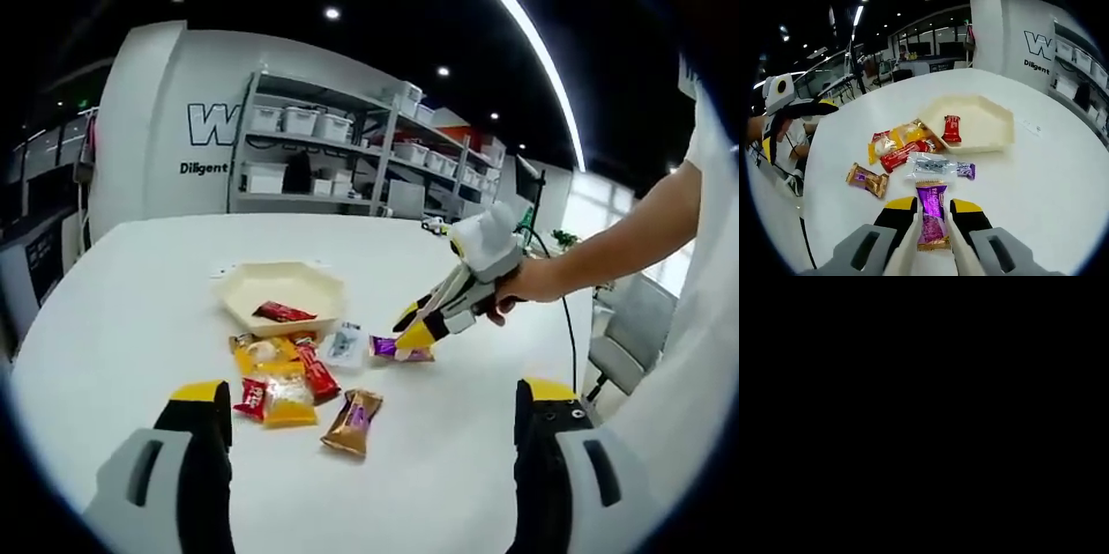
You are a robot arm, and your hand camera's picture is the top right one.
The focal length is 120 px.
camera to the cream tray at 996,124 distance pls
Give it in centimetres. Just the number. 25.4
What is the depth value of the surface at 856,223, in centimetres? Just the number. 12.5
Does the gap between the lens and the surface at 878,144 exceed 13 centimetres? Yep.
